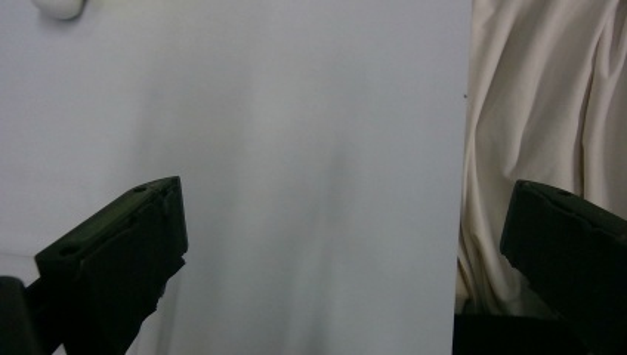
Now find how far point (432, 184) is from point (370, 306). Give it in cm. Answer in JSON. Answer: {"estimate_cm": 9.0}
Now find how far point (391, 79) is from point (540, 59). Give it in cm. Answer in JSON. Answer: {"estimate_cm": 10.8}
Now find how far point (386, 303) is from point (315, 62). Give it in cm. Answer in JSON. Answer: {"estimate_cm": 16.7}
